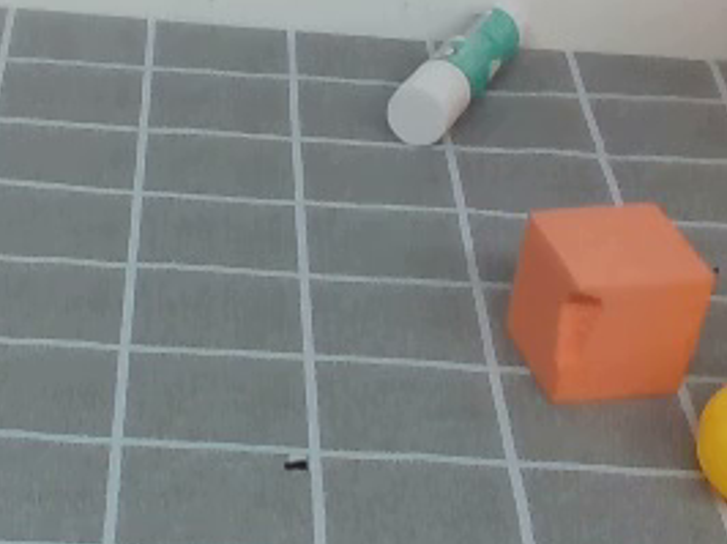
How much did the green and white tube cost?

Can't tell from the photo

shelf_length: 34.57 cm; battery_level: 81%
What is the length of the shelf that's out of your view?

The shelf is 34.57 cm long.

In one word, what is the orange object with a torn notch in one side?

Cube

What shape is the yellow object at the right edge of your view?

Rounded, like a ball

